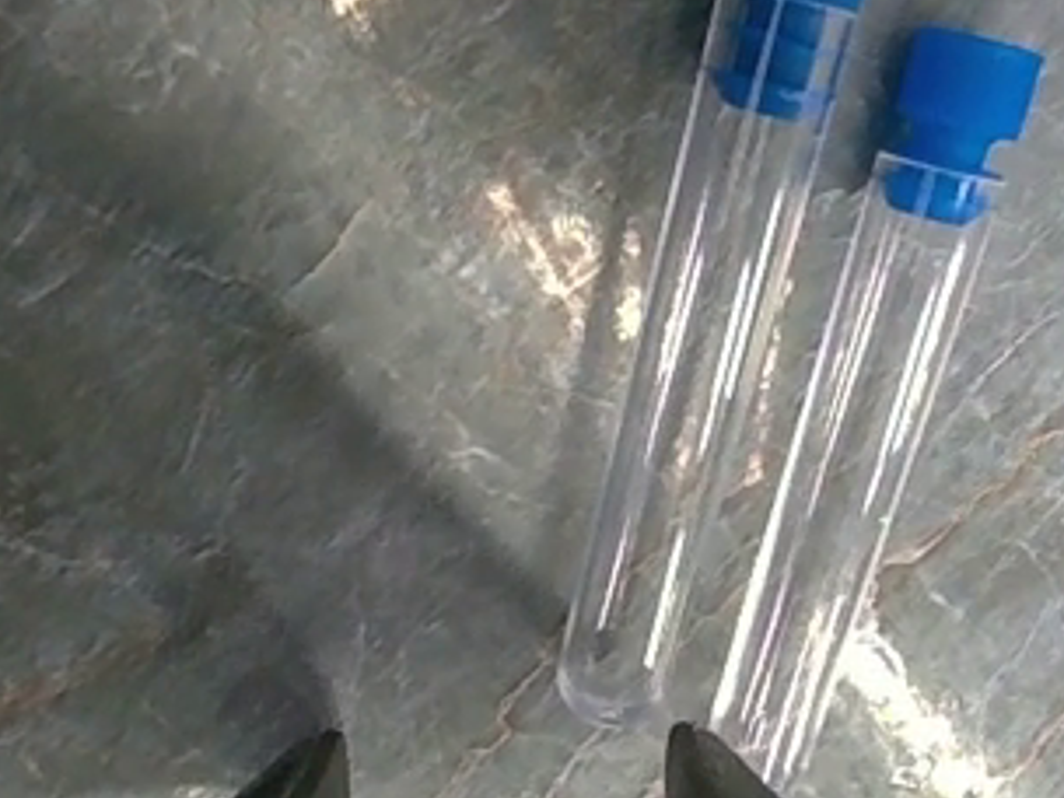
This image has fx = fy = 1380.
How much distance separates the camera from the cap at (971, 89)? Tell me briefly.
Along the camera's viewing axis, the cap at (971, 89) is 128 millimeters out.
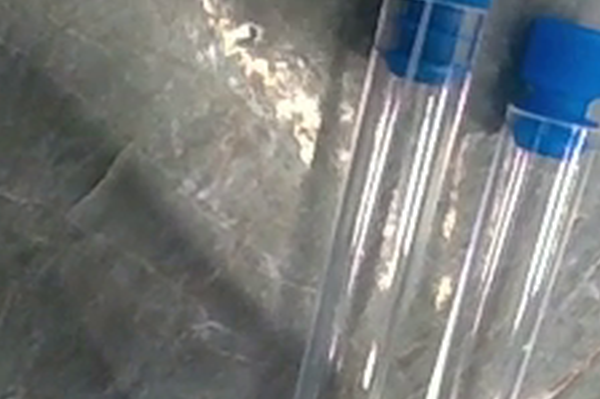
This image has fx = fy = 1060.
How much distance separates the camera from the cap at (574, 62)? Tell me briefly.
Along the camera's viewing axis, the cap at (574, 62) is 134 millimeters out.
